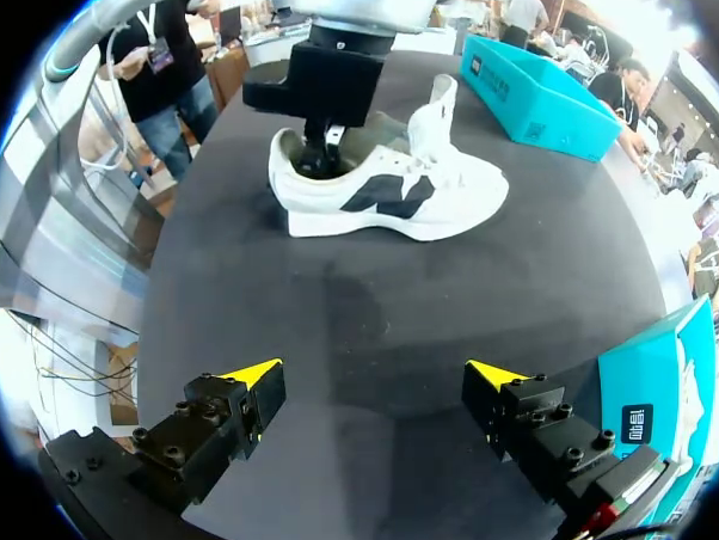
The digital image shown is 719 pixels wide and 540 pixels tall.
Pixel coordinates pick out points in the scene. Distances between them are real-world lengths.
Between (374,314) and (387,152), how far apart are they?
0.535ft

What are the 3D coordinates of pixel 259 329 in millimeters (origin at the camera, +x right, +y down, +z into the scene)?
(-111, 65, 258)

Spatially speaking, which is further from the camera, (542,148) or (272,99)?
(542,148)

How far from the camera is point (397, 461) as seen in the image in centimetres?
19.4

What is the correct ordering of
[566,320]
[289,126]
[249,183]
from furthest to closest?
1. [289,126]
2. [249,183]
3. [566,320]

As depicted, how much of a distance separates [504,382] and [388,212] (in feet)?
0.719

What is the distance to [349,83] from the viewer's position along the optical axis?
139 millimetres

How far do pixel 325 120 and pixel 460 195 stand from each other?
0.534ft

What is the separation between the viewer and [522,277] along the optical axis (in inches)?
10.47

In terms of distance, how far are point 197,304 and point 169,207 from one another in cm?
168.6

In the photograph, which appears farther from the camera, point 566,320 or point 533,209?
point 533,209

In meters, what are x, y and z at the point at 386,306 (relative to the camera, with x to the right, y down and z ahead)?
(0.028, 0.038, 0.262)

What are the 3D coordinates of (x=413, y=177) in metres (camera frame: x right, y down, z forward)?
(0.052, -0.091, 0.231)

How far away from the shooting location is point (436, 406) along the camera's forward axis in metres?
0.215

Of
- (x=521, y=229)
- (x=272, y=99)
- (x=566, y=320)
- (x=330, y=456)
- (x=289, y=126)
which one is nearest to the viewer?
(x=272, y=99)

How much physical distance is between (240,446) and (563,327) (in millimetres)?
344

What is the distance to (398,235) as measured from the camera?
0.974ft

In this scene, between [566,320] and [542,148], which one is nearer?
[566,320]

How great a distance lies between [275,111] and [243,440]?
20.8 centimetres

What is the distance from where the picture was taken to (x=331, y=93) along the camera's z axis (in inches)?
5.77

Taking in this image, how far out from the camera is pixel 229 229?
0.316m

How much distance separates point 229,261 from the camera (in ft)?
0.970

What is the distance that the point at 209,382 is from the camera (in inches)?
2.87
